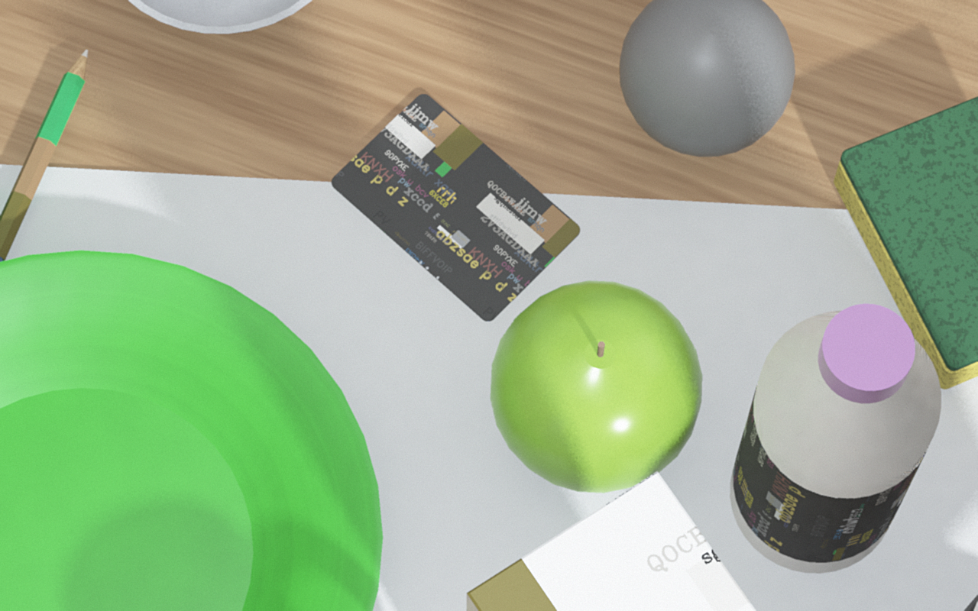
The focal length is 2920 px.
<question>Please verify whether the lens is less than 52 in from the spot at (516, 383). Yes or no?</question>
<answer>yes</answer>
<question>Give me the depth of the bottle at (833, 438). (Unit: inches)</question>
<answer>38.1</answer>
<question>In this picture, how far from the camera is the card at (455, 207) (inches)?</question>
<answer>44.7</answer>
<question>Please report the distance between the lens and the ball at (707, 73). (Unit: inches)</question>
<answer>42.9</answer>
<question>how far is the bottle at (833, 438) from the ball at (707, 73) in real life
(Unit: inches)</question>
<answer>7.1</answer>
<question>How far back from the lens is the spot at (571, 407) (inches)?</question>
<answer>40.9</answer>
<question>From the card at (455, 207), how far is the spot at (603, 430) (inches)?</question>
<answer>5.5</answer>
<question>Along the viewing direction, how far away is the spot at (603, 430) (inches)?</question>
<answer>40.9</answer>
